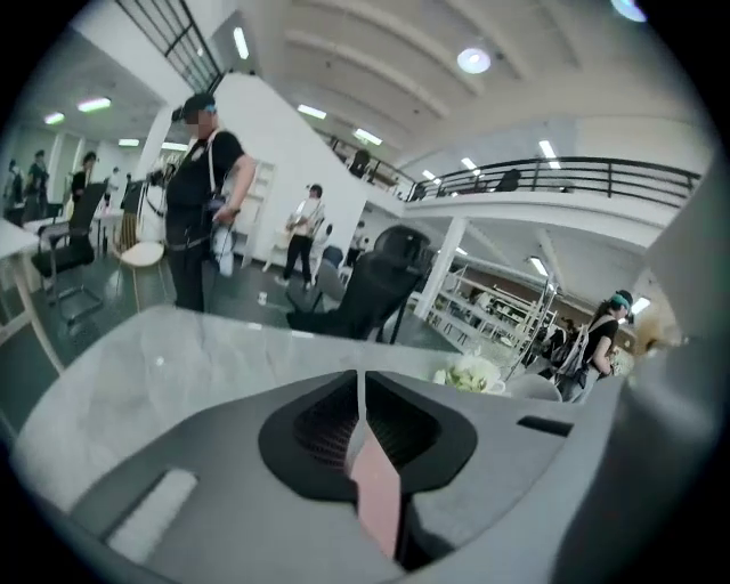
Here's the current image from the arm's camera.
pixel (315, 154) camera depth - 2.7 m
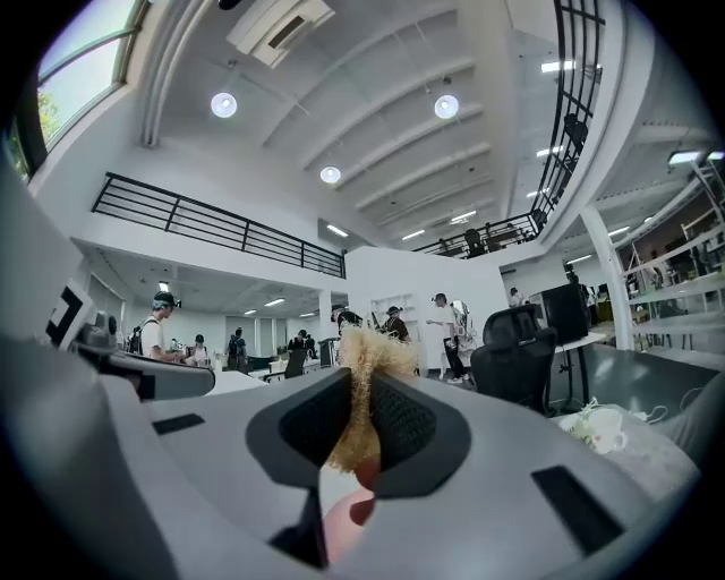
pixel (436, 368) camera depth - 3.2 m
